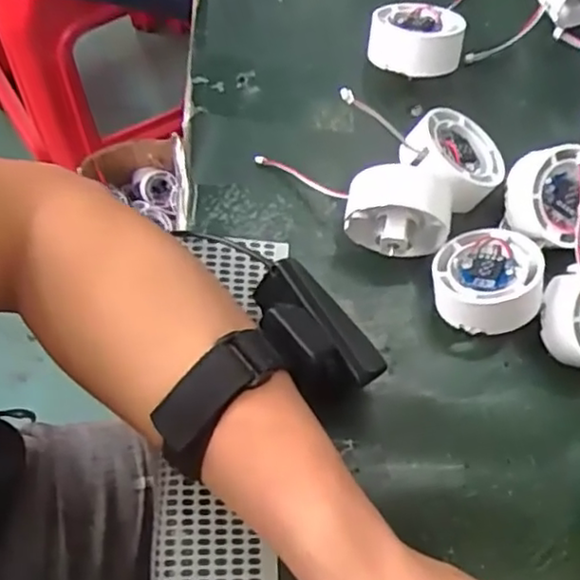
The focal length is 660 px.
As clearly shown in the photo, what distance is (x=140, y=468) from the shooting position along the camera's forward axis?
0.519 m

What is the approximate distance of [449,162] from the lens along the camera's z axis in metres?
0.349

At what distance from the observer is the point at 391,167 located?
1.088ft

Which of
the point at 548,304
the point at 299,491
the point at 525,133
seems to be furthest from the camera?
the point at 525,133

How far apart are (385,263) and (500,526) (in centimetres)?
14.9

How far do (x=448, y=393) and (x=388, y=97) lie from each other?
192 millimetres

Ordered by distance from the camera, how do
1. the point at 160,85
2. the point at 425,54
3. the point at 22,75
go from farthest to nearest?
the point at 160,85, the point at 22,75, the point at 425,54

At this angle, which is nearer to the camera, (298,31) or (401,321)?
(401,321)

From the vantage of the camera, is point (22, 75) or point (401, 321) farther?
point (22, 75)

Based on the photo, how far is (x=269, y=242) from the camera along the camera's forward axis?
0.372 m

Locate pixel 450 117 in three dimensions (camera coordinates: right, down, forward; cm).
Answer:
(9.0, -9.6, 36.9)

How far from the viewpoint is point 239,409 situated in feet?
0.861

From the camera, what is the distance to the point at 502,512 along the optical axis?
1.018 ft

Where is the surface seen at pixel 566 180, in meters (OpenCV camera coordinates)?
(0.148, -0.058, 0.353)

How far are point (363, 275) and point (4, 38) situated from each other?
791 millimetres

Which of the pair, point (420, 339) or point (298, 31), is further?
point (298, 31)

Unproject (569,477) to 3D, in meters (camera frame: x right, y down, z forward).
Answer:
(0.139, 0.093, 0.320)

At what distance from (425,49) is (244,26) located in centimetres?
13.5

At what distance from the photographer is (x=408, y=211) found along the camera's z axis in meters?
0.337

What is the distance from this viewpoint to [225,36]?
43.7 centimetres

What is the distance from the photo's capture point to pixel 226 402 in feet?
0.869

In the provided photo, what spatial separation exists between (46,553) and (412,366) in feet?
0.992

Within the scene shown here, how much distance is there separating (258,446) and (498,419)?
140 millimetres
